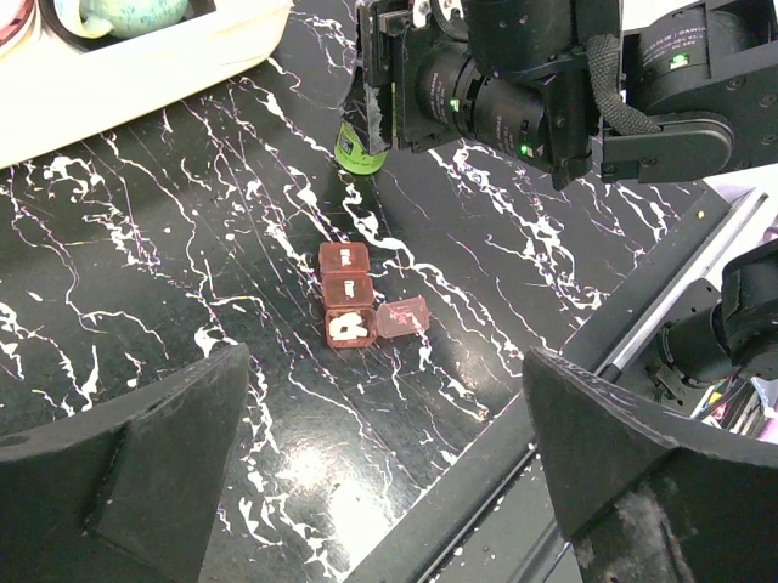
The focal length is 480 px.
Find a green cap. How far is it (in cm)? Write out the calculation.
Pixel: (349, 154)
Edges: (337, 140), (377, 169)
Size in the image = sqrt((377 - 337)**2 + (169 - 140)**2) = 49 px
Actual size ~ 4.5 cm
Depth = focal length * actual size / size in the image = 480 * 4.5 / 49 = 44.1 cm
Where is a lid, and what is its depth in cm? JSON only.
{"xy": [398, 318], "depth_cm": 39.2}
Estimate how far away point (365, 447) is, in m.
0.35
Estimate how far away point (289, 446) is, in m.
0.34
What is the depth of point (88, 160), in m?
0.39
